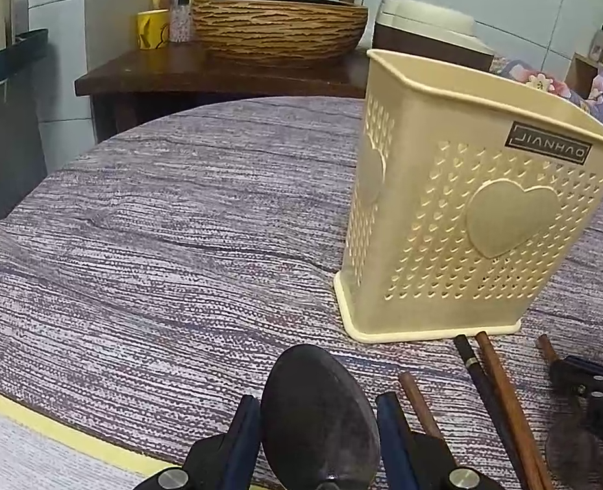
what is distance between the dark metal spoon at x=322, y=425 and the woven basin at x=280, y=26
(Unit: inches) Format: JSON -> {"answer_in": 29}
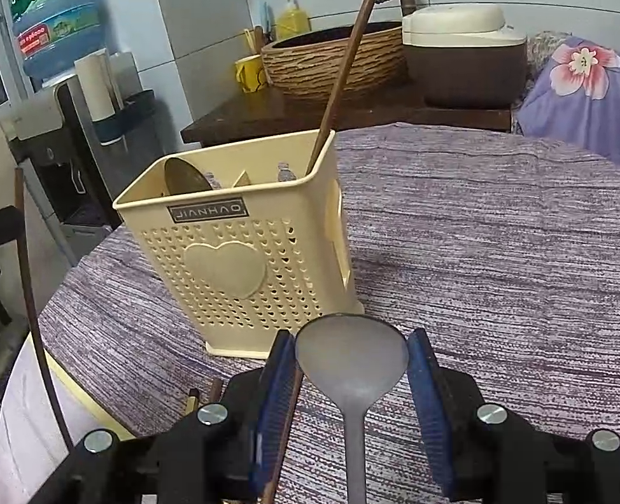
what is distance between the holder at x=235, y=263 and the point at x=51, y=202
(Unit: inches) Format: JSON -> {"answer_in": 45}
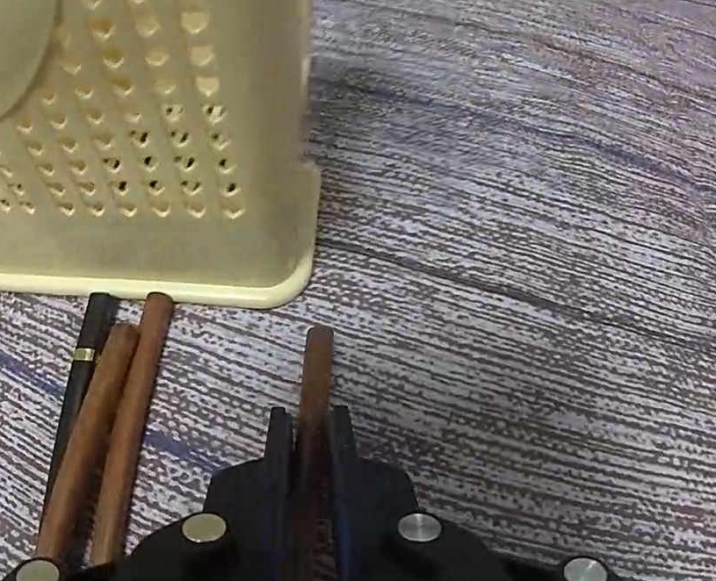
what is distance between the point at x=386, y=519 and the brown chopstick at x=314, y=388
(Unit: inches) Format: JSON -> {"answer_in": 2}
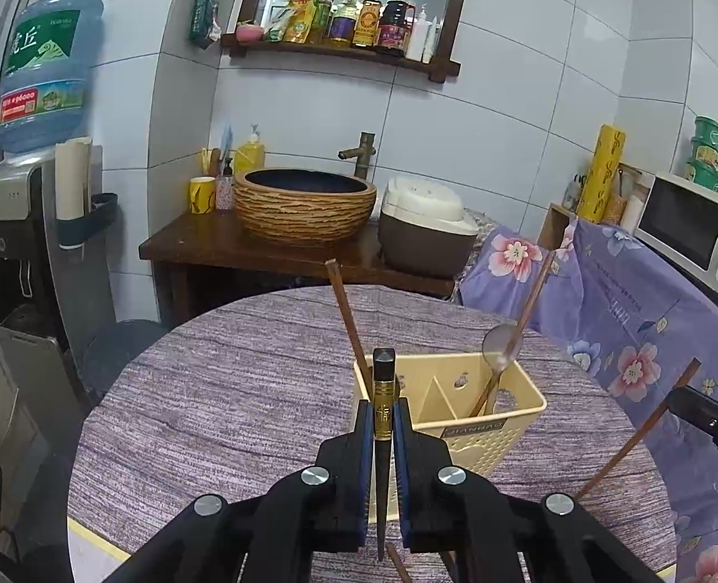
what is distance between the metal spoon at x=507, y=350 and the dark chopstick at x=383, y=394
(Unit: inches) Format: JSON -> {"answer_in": 7}
